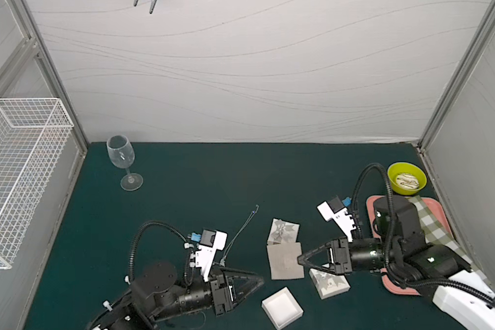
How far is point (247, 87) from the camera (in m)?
1.126
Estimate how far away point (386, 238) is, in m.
0.598
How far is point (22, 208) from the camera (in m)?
0.640
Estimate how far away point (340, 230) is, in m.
0.667
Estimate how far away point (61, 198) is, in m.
1.147
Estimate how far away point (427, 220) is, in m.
1.031
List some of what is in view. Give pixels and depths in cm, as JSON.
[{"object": "silver chain necklace", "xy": [235, 237], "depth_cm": 101.2}, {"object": "clear wine glass", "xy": [120, 148], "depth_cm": 98.8}, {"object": "green bowl", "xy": [405, 178], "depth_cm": 110.8}]
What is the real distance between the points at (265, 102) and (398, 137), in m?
0.510
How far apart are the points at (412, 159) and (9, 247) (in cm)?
116.4
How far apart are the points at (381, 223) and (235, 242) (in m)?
0.477
